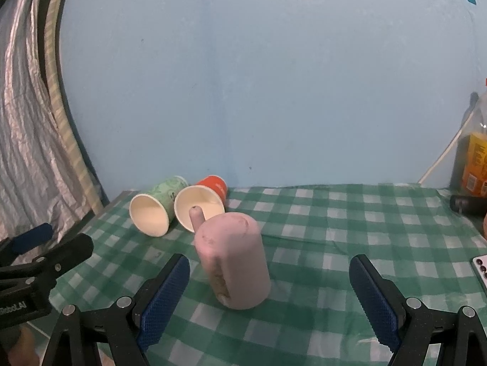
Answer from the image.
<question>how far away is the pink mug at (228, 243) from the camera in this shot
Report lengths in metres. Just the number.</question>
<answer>0.197</answer>
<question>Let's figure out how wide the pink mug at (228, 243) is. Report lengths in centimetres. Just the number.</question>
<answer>6.3</answer>
